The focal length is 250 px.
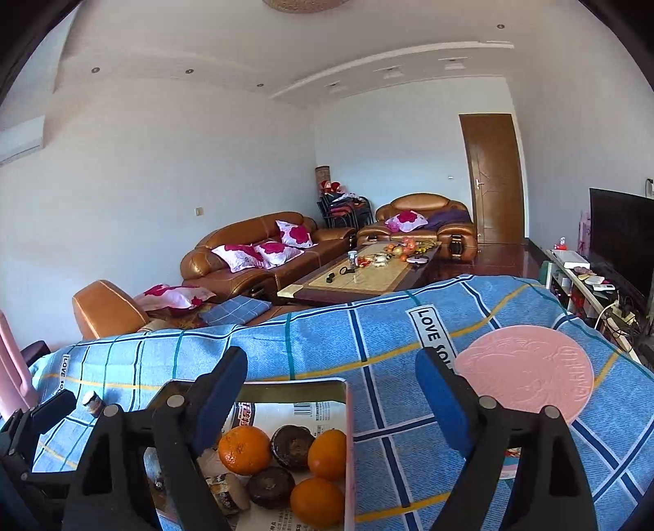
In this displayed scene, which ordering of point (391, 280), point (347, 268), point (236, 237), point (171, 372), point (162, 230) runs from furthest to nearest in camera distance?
point (236, 237) > point (162, 230) > point (347, 268) > point (391, 280) > point (171, 372)

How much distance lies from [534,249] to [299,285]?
339.9 centimetres

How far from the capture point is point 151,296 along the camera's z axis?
1.213 m

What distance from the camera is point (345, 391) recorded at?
0.208 m

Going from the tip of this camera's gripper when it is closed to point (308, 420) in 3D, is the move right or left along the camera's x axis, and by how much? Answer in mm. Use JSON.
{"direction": "left", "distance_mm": 21}

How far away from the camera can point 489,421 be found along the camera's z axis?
0.196 ft

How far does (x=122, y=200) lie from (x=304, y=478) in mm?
2587

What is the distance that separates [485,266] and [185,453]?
3159mm

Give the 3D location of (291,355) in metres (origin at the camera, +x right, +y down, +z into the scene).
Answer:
(-0.042, 0.081, 0.265)

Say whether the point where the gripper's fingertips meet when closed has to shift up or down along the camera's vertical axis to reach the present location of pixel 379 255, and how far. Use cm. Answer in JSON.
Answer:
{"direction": "up", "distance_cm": 23.5}

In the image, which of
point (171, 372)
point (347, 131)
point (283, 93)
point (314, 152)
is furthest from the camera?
point (314, 152)

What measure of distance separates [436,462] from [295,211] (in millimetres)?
3884

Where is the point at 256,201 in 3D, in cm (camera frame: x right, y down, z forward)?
(-97.6, -106.8, 313.2)

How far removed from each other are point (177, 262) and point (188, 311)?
130.6 centimetres

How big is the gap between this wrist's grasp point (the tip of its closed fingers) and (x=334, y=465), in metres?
0.088

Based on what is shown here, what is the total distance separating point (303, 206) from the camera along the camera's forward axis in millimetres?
3952

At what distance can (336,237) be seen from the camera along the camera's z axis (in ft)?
10.767

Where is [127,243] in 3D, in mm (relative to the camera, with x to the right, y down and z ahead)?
(-1874, -349, 1748)

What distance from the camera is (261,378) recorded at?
25.3 cm

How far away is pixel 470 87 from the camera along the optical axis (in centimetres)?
261.8

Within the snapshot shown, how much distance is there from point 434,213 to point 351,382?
340.6 centimetres

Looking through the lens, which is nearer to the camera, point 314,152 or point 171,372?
point 171,372

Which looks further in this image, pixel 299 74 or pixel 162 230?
pixel 299 74

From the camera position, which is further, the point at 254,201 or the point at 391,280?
the point at 254,201

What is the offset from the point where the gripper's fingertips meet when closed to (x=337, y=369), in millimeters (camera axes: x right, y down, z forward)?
(6, 55, 120)

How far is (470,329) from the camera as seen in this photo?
24.7 centimetres

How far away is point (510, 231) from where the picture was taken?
3.193 metres
